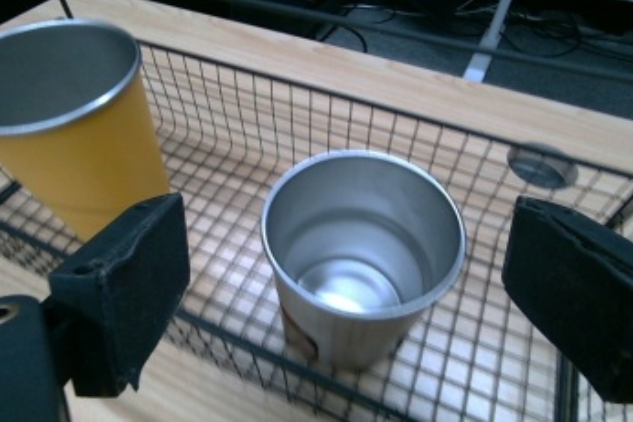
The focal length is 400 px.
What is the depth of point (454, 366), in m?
0.203
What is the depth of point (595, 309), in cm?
6.8
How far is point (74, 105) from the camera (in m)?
0.229
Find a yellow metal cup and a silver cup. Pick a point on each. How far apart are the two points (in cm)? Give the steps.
Yellow metal cup: pixel (39, 90), depth ≈ 21.4 cm
Silver cup: pixel (364, 234), depth ≈ 21.9 cm
Difference across the image ≈ 19.3 cm
Depth difference = 21.9 − 21.4 = 0.5 cm
Total distance = √(difference across the image² + depth difference²) = √(19.3² + 0.5²) = 19.3 cm
